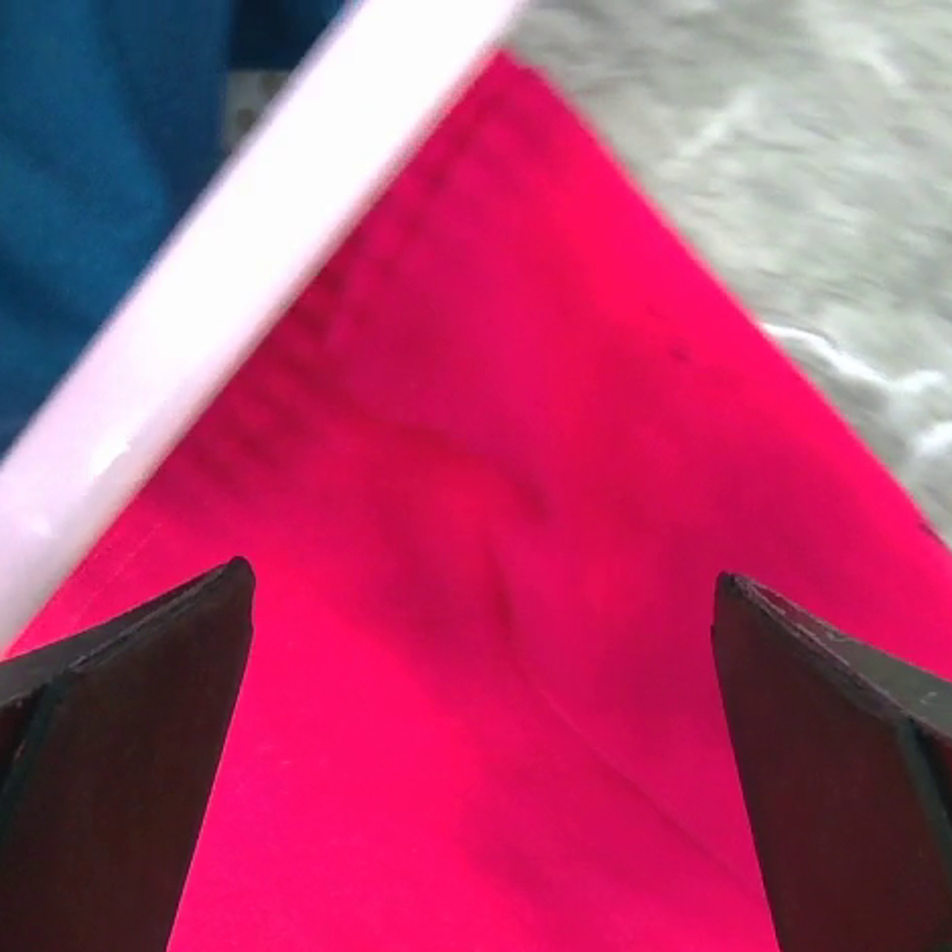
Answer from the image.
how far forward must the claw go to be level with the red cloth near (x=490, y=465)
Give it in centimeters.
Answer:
5 cm
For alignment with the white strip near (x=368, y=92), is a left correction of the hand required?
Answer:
yes
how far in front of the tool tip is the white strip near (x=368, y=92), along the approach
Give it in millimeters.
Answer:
14 mm
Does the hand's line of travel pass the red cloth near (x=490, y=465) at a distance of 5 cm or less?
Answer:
yes
